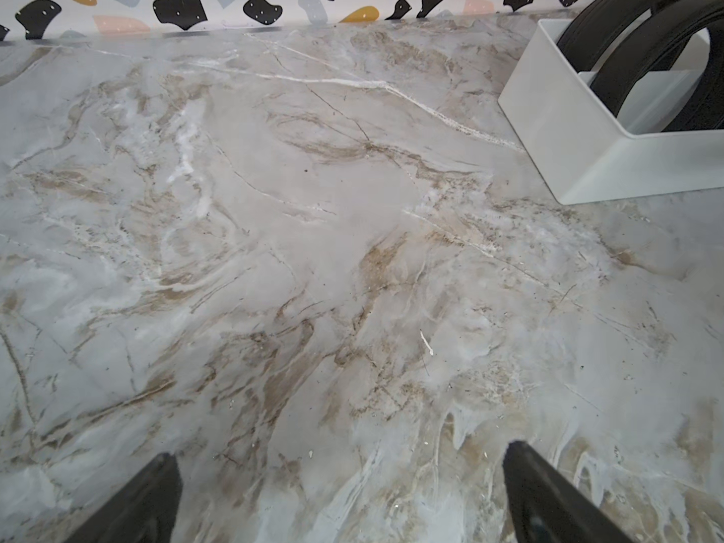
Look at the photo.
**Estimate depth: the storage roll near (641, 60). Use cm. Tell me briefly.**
I'd estimate 28.5 centimeters.

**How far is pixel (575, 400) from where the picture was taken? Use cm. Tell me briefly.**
The camera is 26.0 centimeters from pixel (575, 400).

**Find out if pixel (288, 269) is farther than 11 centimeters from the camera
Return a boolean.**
True

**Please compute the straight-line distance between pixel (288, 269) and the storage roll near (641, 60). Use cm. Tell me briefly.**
Close to 31.1 centimeters.

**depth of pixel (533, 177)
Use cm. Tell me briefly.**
Pixel (533, 177) sits about 36.3 centimeters away.

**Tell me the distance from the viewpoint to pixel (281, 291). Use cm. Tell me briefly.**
I'd estimate 25.3 centimeters.

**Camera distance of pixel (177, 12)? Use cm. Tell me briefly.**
37.8 centimeters or so.

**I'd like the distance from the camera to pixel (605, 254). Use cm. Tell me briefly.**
Looks like 33.3 centimeters.

